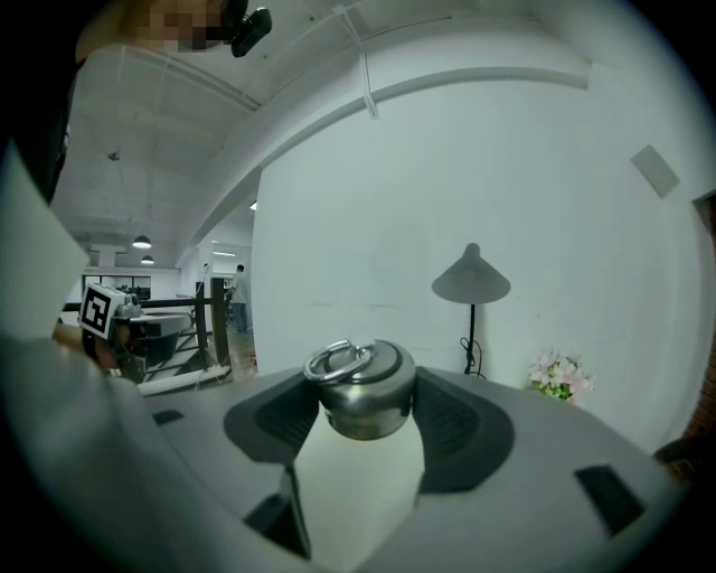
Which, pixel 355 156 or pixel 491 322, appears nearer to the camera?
pixel 491 322

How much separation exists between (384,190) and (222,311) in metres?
2.367

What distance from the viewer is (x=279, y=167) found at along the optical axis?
3.430ft

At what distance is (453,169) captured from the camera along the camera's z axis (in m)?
0.516

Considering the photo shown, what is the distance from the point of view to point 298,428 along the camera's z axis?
0.063 m

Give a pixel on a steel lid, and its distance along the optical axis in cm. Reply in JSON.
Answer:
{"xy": [360, 388], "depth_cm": 6.5}

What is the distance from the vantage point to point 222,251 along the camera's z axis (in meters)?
3.837

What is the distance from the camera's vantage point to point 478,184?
18.80 inches

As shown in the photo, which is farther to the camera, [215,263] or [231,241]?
[231,241]

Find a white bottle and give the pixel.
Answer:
(358, 487)

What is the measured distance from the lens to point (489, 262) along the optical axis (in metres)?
0.468

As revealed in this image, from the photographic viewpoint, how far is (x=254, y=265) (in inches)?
43.89

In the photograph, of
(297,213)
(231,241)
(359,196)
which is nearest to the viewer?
(359,196)

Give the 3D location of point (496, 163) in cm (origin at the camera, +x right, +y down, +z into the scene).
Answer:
(48.3, -43.7, 43.9)

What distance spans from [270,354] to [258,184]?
1.594 meters

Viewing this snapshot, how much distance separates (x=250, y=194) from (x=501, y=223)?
219.3cm

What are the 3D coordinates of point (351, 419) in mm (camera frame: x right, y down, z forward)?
(-6, 63, 66)

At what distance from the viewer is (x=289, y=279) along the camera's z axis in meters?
0.907

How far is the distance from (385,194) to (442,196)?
22.9cm
